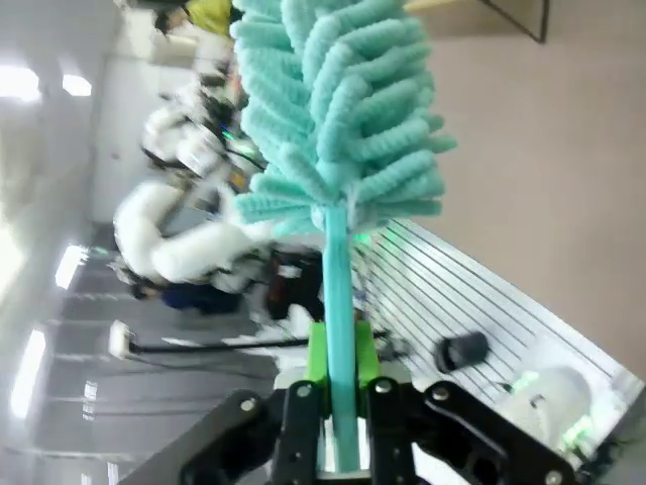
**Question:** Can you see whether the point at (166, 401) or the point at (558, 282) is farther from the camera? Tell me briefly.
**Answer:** The more distant is the point at (166, 401).

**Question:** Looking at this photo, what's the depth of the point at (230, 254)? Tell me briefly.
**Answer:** The point at (230, 254) sits about 0.94 metres away.

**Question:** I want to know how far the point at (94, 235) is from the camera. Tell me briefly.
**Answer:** It's about 4.82 metres away.

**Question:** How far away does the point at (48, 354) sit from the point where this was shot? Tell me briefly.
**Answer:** Its depth is about 2.64 metres.

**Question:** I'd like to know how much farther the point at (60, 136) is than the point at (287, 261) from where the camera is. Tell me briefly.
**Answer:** About 0.55 metres further away.

